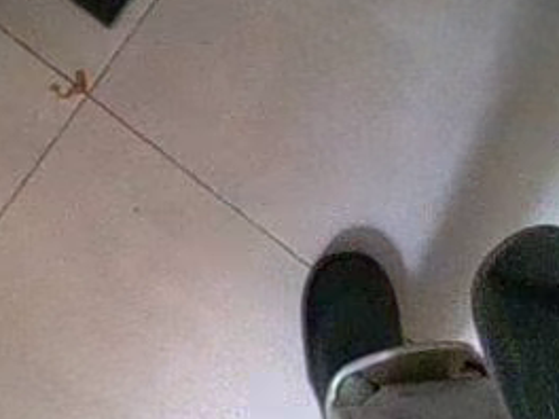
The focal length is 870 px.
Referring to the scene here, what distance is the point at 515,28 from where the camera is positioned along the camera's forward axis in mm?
635

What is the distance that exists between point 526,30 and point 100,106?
30.8cm

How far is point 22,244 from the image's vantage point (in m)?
0.64

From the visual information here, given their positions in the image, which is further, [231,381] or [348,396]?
[231,381]

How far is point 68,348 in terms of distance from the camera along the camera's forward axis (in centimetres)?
64.9

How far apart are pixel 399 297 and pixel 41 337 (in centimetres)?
27.3

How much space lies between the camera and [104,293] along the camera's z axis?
2.121ft

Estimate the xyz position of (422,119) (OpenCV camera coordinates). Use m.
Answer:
(0.100, -0.064, 0.639)

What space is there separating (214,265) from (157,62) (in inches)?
6.19

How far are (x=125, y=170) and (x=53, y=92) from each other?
0.08 meters

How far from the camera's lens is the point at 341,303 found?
24.15 inches

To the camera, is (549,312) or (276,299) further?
(276,299)

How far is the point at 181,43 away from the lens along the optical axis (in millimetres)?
634

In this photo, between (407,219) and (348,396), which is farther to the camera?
(407,219)

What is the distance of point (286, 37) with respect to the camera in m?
0.64

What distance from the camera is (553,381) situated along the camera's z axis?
3.63 inches

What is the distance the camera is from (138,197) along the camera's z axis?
64.3 cm

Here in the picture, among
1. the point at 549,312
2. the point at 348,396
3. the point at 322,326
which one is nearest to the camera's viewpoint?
the point at 549,312

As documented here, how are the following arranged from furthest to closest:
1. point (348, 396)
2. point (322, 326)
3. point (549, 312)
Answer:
point (322, 326), point (348, 396), point (549, 312)

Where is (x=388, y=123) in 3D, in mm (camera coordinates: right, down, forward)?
(76, -61, 639)

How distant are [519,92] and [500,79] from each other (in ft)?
0.05

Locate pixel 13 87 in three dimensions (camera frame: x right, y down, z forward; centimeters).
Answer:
(-20.1, -9.2, 63.5)

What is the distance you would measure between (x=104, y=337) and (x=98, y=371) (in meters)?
0.03
